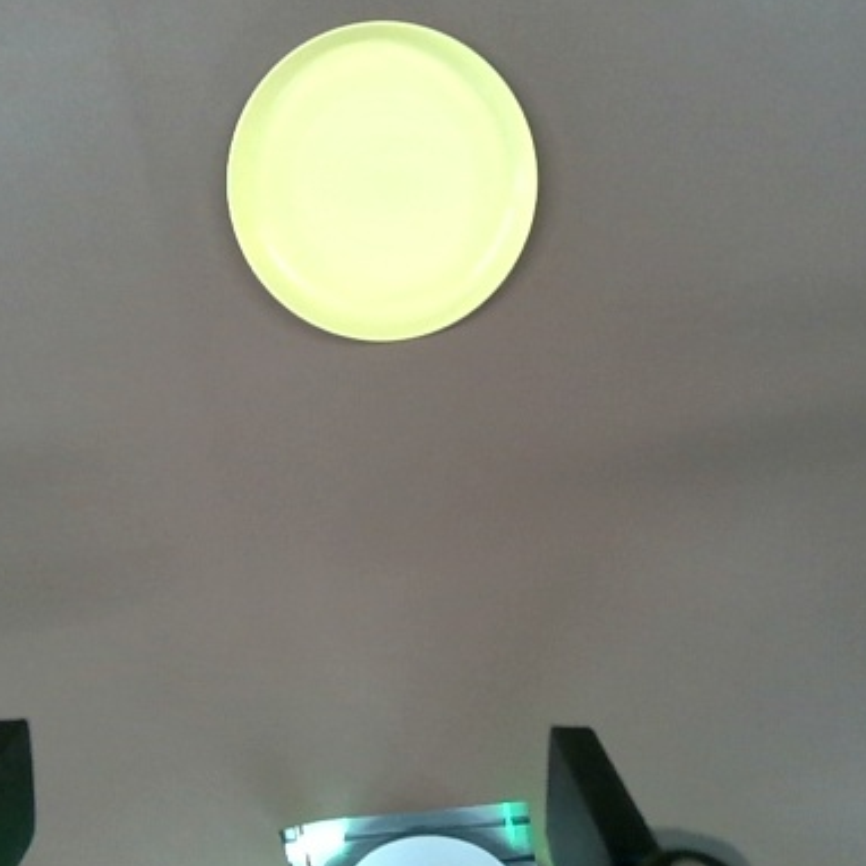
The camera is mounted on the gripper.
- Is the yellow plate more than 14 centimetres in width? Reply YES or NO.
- YES
